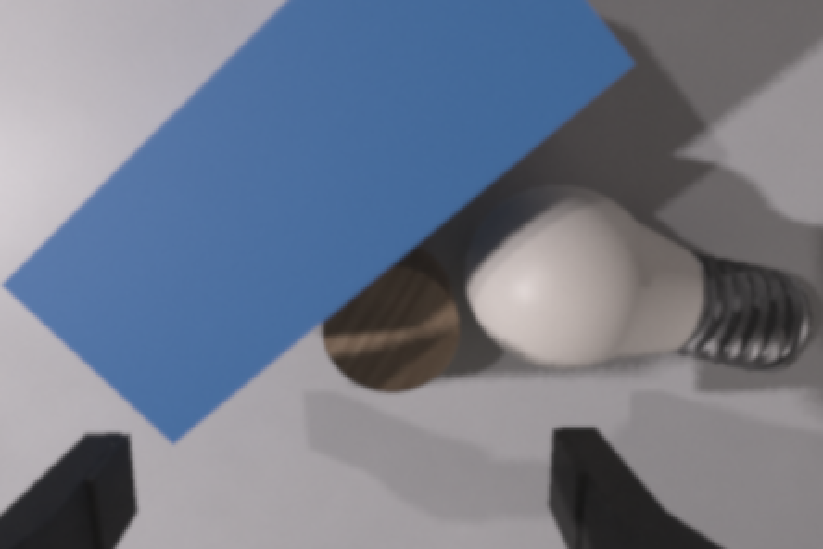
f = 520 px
the cylinder gripper-relative location	12 mm to the right, 25 mm up, 20 mm forward
wrist cam up-down from the gripper's centerline to the block	72 mm up
left-right and up-down from the gripper axis to the bulb	57 mm to the right, 42 mm up
